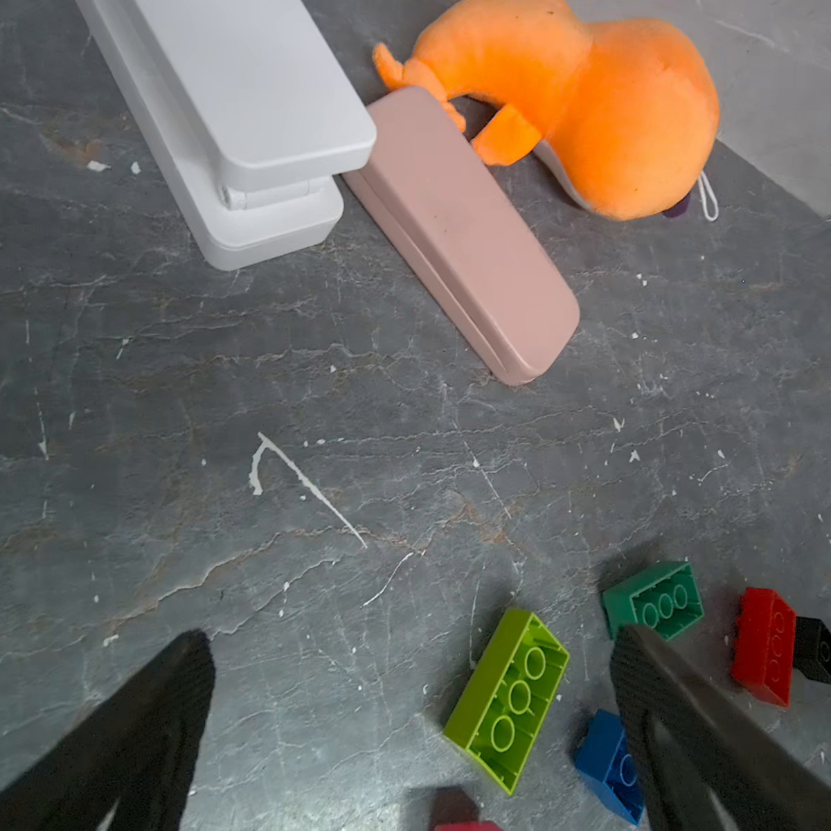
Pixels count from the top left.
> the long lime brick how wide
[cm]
4.0 centimetres
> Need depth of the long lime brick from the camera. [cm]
21.3 centimetres
